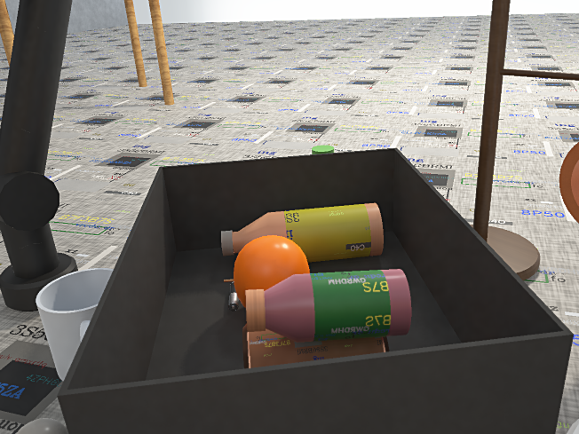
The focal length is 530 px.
Which would the camera see as farther away: pixel (176, 271) or pixel (18, 387)? Tell me briefly. That would be pixel (176, 271).
Verify: pixel (280, 385) has smaller depth from the camera than the bottle at (317, 232). Answer yes or no. yes
How much deeper does pixel (15, 287) sit in the image than pixel (388, 357)? I need it in millimetres. Tell me briefly. Pixel (15, 287) sits 281 mm further back.
Q: distance between the battery at (233, 298) and the bottle at (317, 232)? I need it in millimetres. Tell me briefly. ~125 mm
Pixel (323, 200) nearer to the lens than the battery at (233, 298)? Answer yes or no. no
